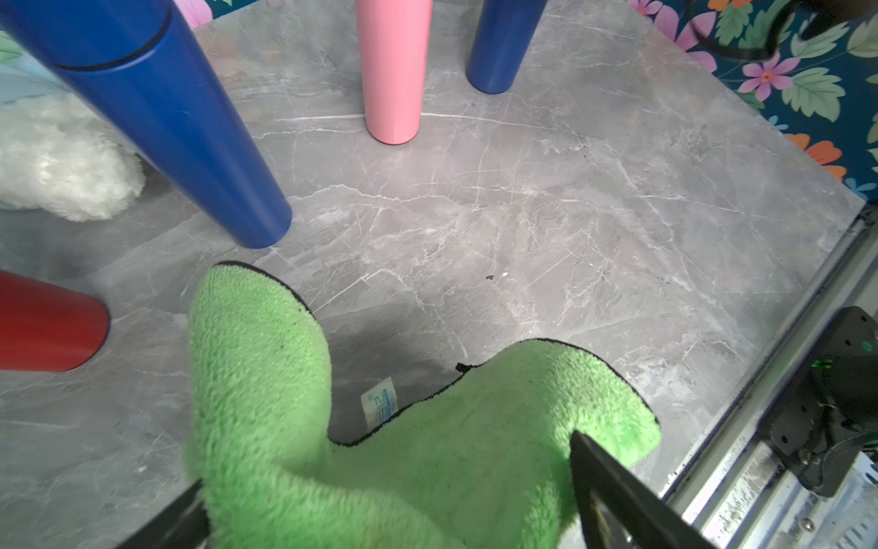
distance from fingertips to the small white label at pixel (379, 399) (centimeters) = 19.7
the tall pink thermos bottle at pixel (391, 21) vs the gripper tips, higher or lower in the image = higher
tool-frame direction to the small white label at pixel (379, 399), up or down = down
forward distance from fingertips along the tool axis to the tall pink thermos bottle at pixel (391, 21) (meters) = 0.242
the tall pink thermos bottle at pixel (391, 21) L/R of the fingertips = left
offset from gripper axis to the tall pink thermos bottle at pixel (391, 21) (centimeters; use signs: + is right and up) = -2.6, 14.7
